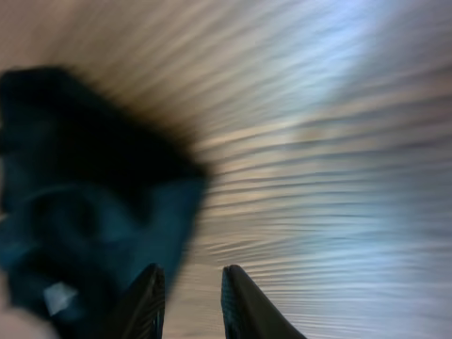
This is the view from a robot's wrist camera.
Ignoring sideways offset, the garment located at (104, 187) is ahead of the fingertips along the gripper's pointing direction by 11.7 centimeters.
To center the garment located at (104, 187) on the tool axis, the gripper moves 6.3 centimeters left and 3.1 centimeters down.
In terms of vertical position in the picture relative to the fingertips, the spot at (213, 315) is further down.
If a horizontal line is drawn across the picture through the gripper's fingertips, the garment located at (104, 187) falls above it.
